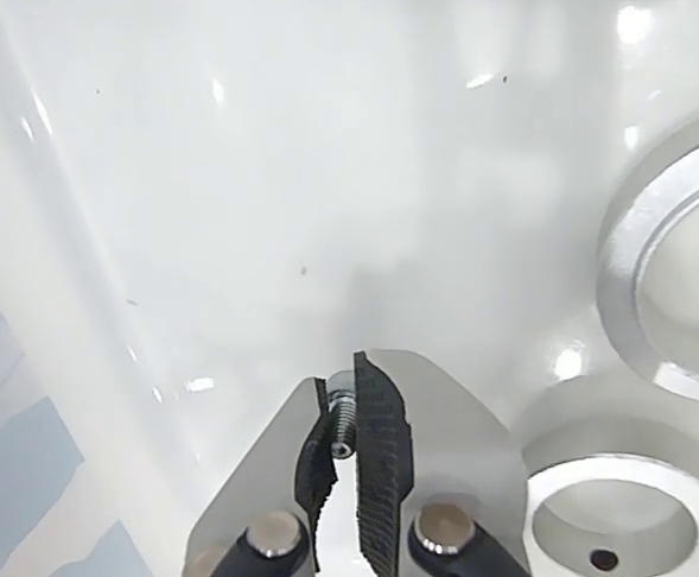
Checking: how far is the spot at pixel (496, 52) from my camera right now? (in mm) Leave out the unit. 97
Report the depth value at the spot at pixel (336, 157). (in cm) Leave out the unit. 11.5
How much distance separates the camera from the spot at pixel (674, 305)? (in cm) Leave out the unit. 10.2
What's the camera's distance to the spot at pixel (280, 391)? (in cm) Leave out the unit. 15.2
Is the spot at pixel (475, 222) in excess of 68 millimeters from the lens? yep
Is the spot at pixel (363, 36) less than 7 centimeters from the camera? nope
